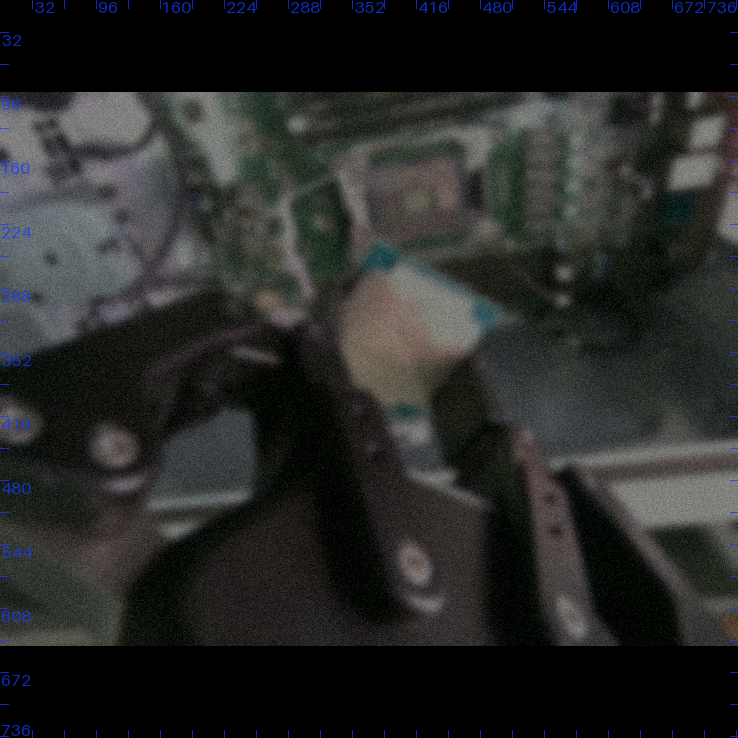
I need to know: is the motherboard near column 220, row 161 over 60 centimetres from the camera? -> Nope.
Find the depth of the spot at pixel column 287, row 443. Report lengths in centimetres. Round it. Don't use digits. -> Ten centimetres.
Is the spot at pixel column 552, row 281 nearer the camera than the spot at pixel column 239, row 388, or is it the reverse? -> The spot at pixel column 239, row 388.
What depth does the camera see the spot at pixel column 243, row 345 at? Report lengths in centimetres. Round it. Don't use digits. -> Ten centimetres.
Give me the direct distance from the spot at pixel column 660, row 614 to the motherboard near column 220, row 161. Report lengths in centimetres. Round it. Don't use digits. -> Twenty-nine centimetres.
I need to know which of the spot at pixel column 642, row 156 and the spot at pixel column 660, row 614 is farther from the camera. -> The spot at pixel column 642, row 156.
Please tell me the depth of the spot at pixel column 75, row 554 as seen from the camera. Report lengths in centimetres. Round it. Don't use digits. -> Six centimetres.
